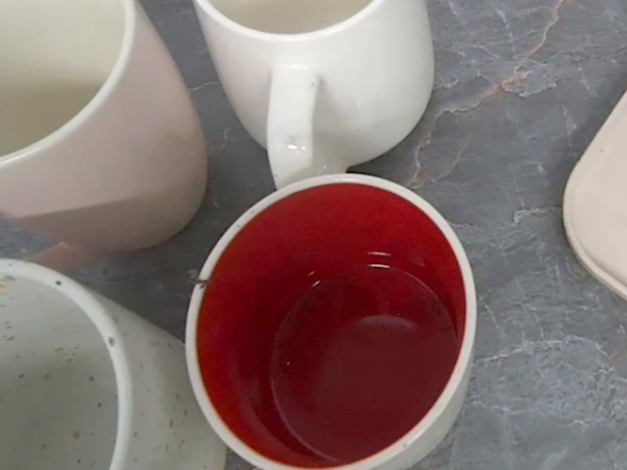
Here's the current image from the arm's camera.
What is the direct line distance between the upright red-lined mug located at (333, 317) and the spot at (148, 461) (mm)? 98 mm.
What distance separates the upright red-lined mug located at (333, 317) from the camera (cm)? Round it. 27 cm.
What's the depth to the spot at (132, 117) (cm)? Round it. 22 cm.
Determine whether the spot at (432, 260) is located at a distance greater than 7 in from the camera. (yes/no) Yes.
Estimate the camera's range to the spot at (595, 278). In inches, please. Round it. 10 in.
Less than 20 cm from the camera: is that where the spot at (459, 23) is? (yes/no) No.
